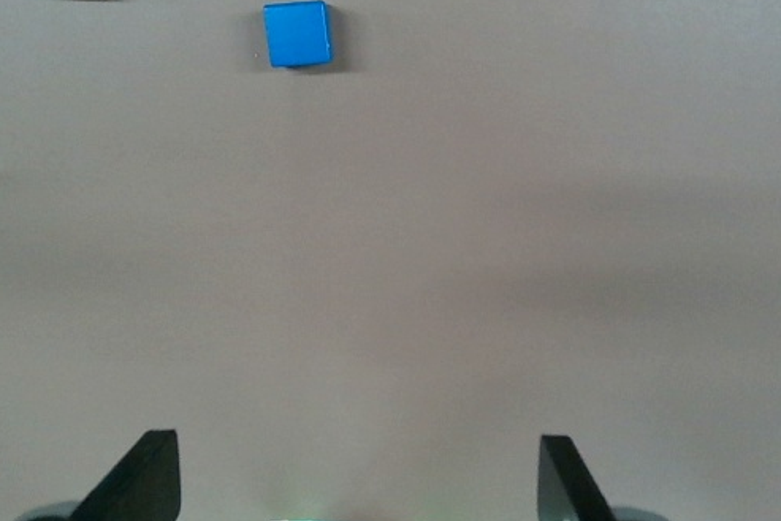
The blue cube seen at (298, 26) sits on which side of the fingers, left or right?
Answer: left
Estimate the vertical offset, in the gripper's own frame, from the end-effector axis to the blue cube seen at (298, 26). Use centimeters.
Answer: up 18.2 centimeters
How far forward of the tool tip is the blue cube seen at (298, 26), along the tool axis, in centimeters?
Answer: about 35.7 centimeters
